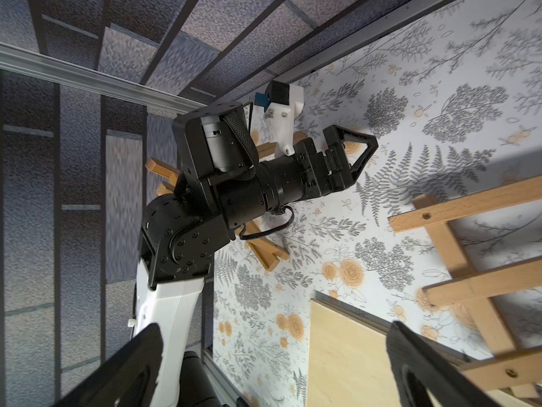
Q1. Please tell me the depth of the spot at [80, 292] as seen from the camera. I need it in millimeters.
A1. Approximately 545 millimeters.

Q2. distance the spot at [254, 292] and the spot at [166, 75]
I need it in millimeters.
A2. Approximately 528 millimeters.

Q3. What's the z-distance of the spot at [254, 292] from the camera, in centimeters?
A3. Approximately 54.7 centimeters.

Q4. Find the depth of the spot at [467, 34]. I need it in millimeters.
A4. Approximately 256 millimeters.

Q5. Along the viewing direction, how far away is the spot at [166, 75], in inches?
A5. Approximately 21.4 inches.

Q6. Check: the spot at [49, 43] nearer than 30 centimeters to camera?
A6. No.

